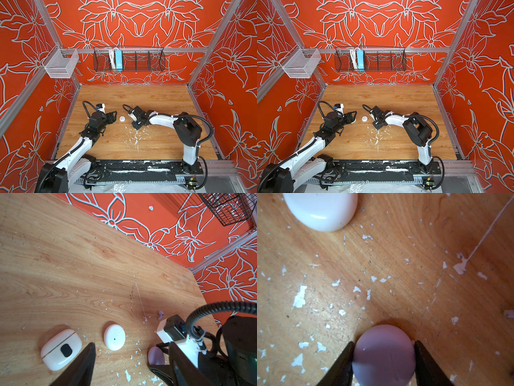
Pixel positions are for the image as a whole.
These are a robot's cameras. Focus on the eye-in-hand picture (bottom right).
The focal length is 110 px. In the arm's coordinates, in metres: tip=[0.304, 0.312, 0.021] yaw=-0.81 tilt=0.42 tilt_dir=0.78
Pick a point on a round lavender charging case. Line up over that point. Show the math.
Round lavender charging case: pixel (384, 355)
Going straight down, the gripper lands at: (383, 346)
Error right in the picture ≈ 0.002 m
Error up in the picture ≈ 0.002 m
Picture right, in the arm's axes = (cos(yaw), sin(yaw)) = (cos(-0.81), sin(-0.81)) = (0.689, -0.724)
Picture up, in the arm's axes = (-sin(yaw), cos(yaw)) = (0.724, 0.689)
Move = error right · picture right + error up · picture up = 0.002 · (0.689, -0.724) + 0.002 · (0.724, 0.689) = (0.003, 0.000) m
Target = tip + move = (0.304, 0.312) + (0.003, 0.000) = (0.307, 0.312) m
Distance to move = √(0.003² + 0.000²) = 0.003 m
Lined up already (within 0.02 m)? 0.003 < 0.02, so yes
